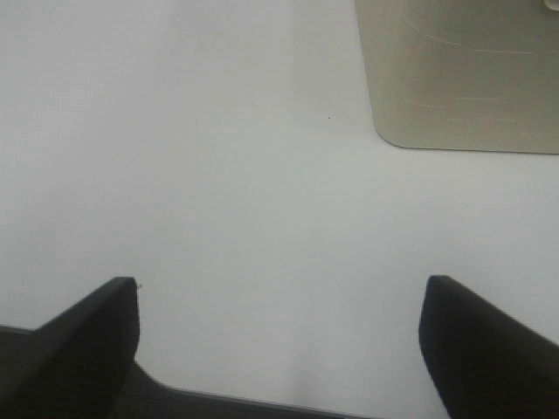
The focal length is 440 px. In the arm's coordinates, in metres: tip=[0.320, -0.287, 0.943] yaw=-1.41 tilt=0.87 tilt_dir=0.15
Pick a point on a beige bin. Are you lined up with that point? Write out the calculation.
Beige bin: pixel (463, 72)
Where the gripper would land if lowered straight down: (269, 385)
Offset right in the image ≈ 0.135 m
Offset up in the image ≈ 0.193 m
Image right, in the arm's axes = (cos(yaw), sin(yaw)) = (cos(-1.41), sin(-1.41)) = (0.160, -0.987)
Image up, in the arm's axes = (-sin(yaw), cos(yaw)) = (0.987, 0.160)
Move = offset right × image right + offset up × image up = 0.135 × (0.160, -0.987) + 0.193 × (0.987, 0.160) = (0.212, -0.102) m
Goal = tip + move = (0.320, -0.287) + (0.212, -0.102) = (0.532, -0.389) m
Distance to move = √(0.212² + (-0.102)²) = 0.235 m
Lined up (within 0.02 m)? 0.235 ≥ 0.02, so no
